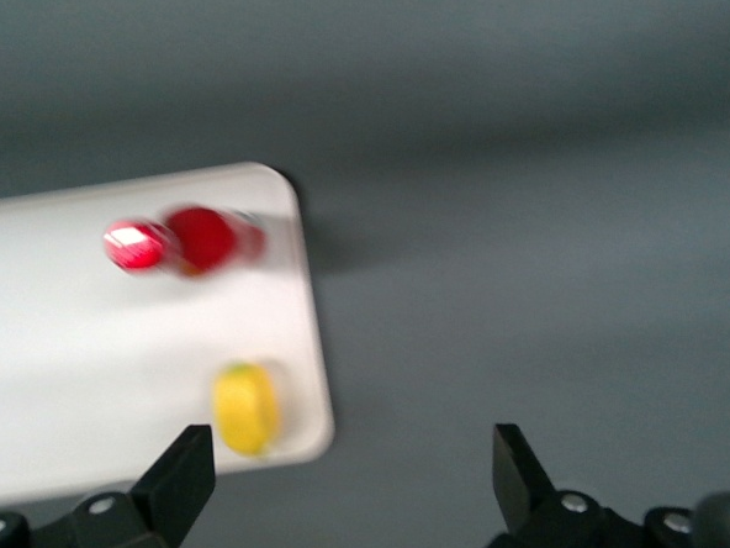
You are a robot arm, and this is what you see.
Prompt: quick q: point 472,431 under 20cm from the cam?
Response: Nope

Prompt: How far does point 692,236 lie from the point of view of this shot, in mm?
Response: 407mm

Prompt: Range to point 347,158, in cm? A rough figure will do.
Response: 41cm

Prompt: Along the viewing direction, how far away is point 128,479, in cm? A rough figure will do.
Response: 44cm

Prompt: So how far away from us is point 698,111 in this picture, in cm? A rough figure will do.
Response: 40cm

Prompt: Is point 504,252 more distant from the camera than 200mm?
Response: Yep

